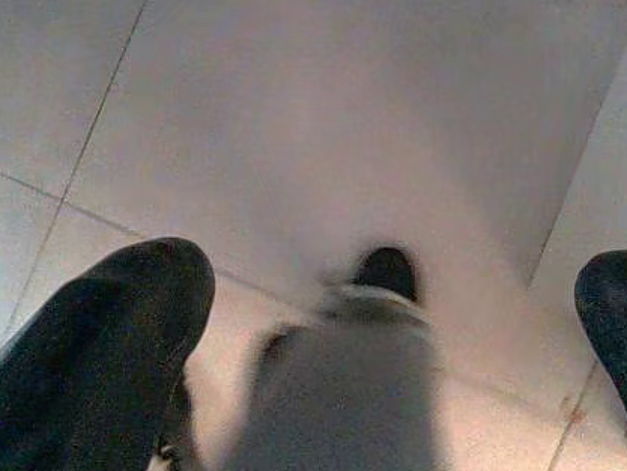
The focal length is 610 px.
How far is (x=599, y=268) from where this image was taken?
0.097 meters

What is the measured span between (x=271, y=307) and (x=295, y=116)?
19.7cm

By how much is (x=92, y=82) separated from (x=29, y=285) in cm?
23.1

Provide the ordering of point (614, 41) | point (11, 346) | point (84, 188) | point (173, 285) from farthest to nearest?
point (84, 188) → point (614, 41) → point (173, 285) → point (11, 346)

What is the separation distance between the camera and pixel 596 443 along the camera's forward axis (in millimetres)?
582

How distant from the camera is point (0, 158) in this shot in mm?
681

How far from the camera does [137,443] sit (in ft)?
0.257

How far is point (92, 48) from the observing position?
2.169ft

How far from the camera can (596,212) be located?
559 millimetres

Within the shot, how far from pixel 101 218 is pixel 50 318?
2.040 feet

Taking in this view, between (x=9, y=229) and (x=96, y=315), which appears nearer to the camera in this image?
(x=96, y=315)

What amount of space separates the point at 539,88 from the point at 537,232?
0.141m

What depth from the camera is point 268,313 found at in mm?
626

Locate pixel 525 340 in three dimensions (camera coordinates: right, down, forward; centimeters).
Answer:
(20.7, 10.3, 58.6)

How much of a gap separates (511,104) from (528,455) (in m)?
0.343

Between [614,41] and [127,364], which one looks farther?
[614,41]

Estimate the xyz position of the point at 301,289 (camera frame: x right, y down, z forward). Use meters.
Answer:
(-0.011, 0.054, 0.618)

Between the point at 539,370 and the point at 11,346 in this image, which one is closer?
the point at 11,346

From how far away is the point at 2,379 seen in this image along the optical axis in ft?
0.211

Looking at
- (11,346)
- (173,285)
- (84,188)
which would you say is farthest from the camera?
(84,188)

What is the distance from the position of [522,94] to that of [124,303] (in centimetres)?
56.7

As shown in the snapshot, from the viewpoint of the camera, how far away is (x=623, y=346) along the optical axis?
0.089 metres

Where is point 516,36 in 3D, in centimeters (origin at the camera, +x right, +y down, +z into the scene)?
(20.1, -19.6, 57.7)
